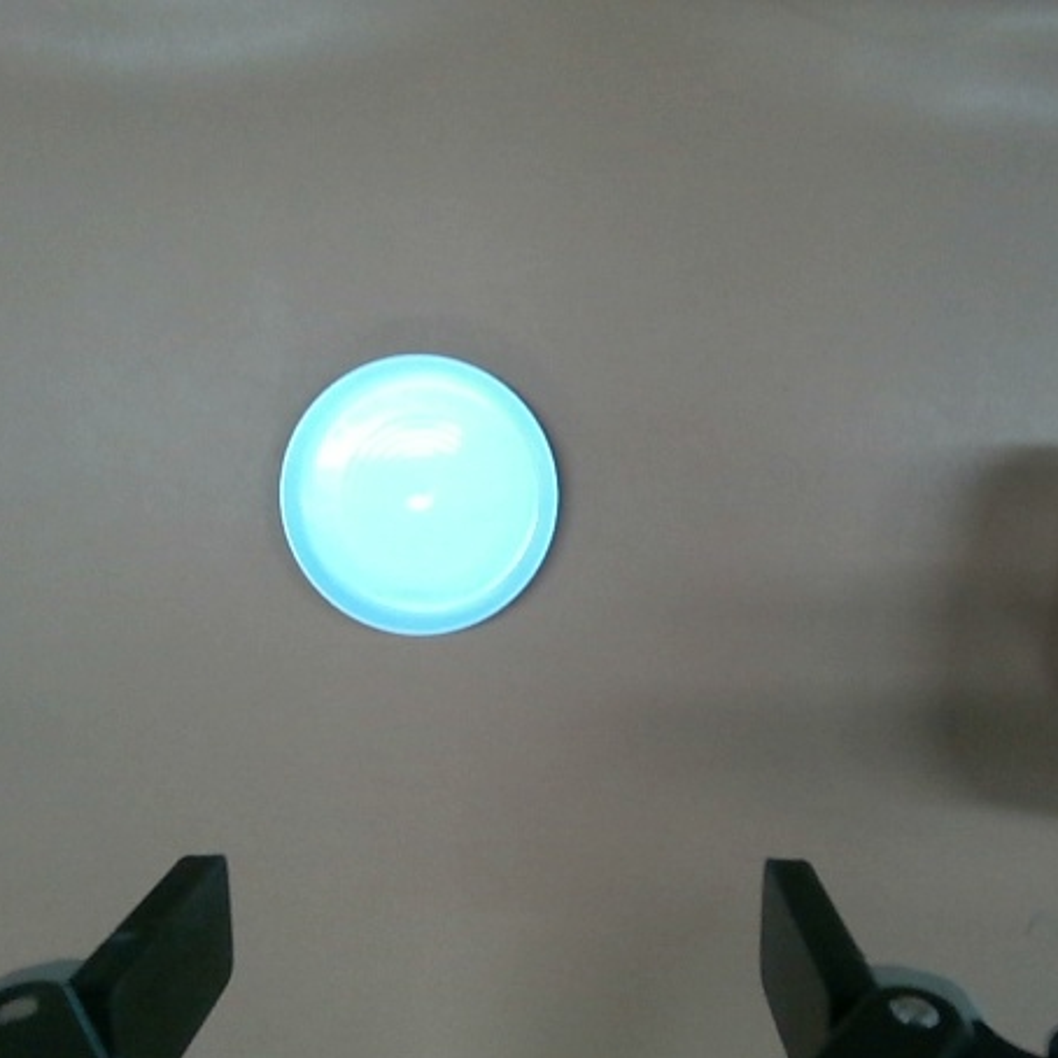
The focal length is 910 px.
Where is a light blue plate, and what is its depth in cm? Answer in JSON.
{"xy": [418, 471], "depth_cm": 61.1}
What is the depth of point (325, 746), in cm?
63.3
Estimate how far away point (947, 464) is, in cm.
61.9
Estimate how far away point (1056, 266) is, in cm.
60.8
